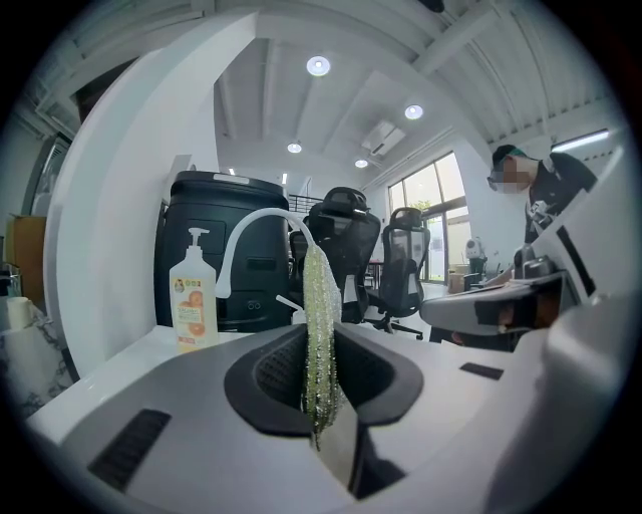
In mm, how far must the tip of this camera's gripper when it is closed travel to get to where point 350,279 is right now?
754

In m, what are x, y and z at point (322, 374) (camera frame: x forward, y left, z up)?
(0.082, -0.002, -0.079)

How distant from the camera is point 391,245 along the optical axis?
1.052 meters

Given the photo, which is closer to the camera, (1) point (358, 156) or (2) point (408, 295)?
(2) point (408, 295)

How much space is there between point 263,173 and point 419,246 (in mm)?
5463

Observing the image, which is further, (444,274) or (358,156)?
(358,156)

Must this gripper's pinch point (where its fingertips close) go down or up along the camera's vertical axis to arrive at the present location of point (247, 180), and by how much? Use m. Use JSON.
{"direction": "up", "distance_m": 0.317}

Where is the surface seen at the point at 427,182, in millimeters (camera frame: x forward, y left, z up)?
(4560, -4007, 2623)

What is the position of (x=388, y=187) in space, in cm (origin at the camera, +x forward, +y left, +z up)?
(628.6, -321.4, 305.2)

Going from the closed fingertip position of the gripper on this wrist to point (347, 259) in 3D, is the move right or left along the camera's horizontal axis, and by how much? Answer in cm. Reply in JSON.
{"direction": "right", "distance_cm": 16.2}

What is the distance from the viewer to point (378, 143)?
4.584 m

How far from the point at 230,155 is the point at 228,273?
6033mm

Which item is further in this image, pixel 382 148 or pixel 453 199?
pixel 382 148

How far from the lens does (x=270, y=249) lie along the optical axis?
23.26 inches

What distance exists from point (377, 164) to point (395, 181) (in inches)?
44.38

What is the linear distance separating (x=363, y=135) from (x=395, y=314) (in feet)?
19.111

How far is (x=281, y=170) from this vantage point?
5.097 metres

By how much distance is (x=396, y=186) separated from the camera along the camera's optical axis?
5.957 m

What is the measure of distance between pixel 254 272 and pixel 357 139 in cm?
612.0

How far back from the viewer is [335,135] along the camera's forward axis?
449.5 cm

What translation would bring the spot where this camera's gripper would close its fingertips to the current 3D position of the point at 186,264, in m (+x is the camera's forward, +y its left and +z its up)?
(0.154, 0.294, 0.029)

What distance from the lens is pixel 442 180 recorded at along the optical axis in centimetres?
398.9

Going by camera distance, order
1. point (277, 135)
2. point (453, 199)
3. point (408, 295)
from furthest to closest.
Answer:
point (277, 135) → point (453, 199) → point (408, 295)

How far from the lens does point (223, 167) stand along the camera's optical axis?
4270mm

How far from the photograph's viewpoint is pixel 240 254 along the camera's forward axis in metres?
0.522

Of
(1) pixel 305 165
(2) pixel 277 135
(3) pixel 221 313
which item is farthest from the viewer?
(1) pixel 305 165

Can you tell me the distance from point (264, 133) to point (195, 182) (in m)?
5.569
